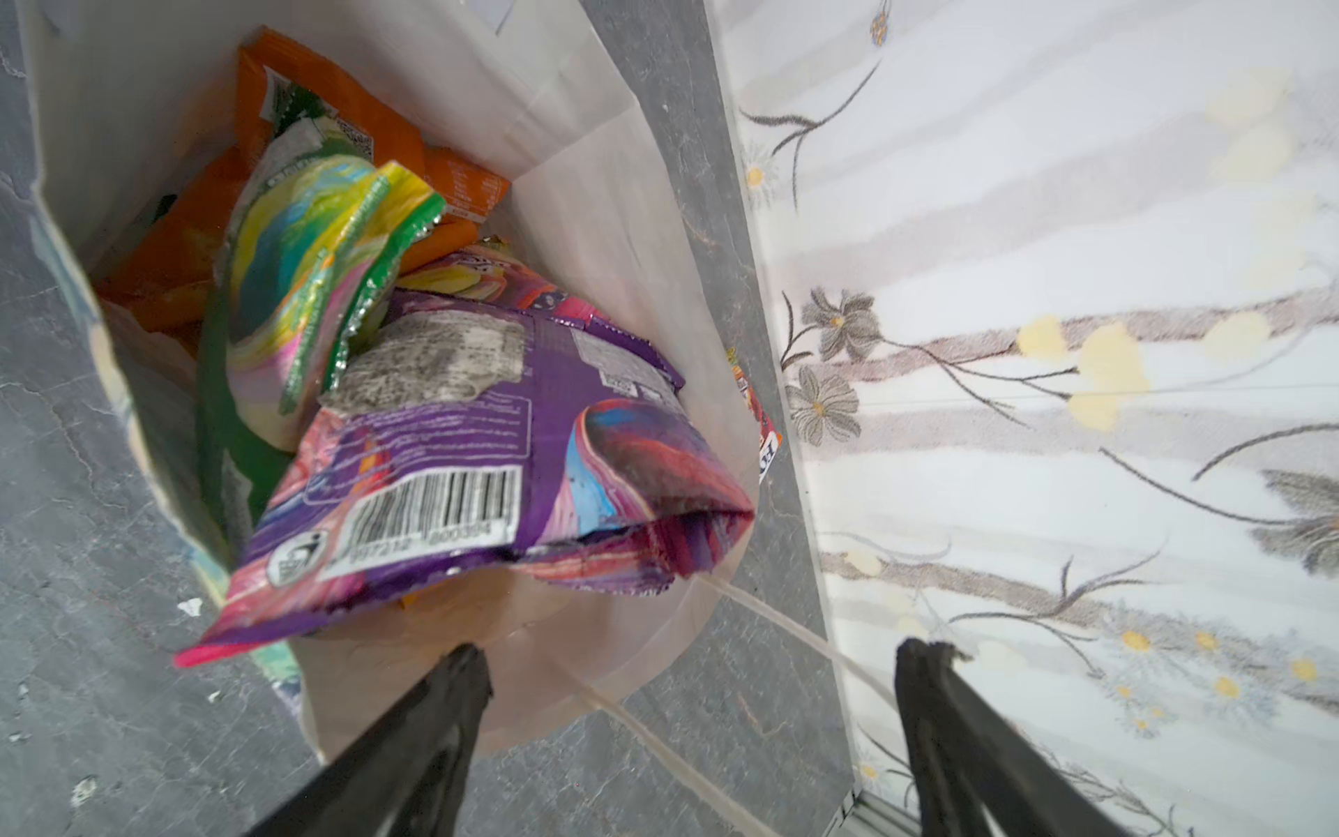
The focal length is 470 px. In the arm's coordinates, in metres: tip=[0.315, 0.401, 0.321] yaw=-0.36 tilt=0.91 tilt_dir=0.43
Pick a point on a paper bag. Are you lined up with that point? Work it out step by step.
Paper bag: pixel (518, 94)
Where the gripper would land if lowered straight down: (384, 530)
Gap right in the picture ~ 0.001 m
Gap up in the picture ~ 0.185 m
Picture right, in the arm's axes = (cos(yaw), sin(yaw)) = (cos(-0.36), sin(-0.36)) = (0.936, -0.352)
Picture up, in the arm's axes = (-sin(yaw), cos(yaw)) = (0.352, 0.936)
Move = gap right * picture right + gap up * picture up = 0.001 * (0.936, -0.352) + 0.185 * (0.352, 0.936) = (0.066, 0.173) m
Goal = tip + move = (0.315, 0.401) + (0.066, 0.173) = (0.381, 0.574) m
Distance to move = sqrt(0.066**2 + 0.173**2) = 0.185 m
Lined up (within 0.02 m)? 0.185 >= 0.02, so no
